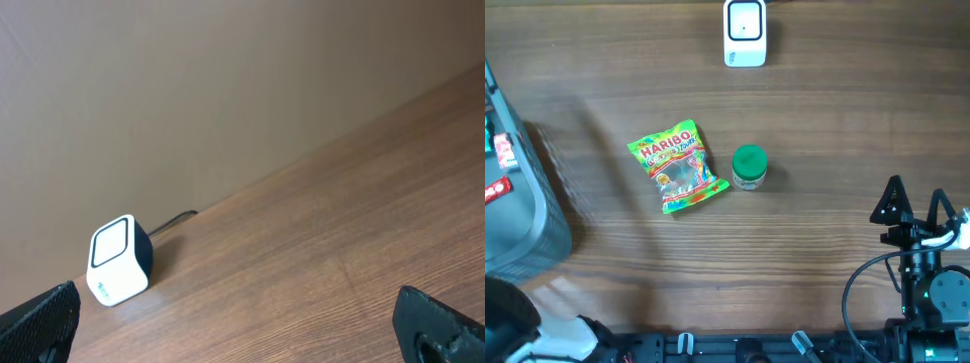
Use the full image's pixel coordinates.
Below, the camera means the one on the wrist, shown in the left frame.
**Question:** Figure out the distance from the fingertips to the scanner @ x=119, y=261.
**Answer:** 0.442 m

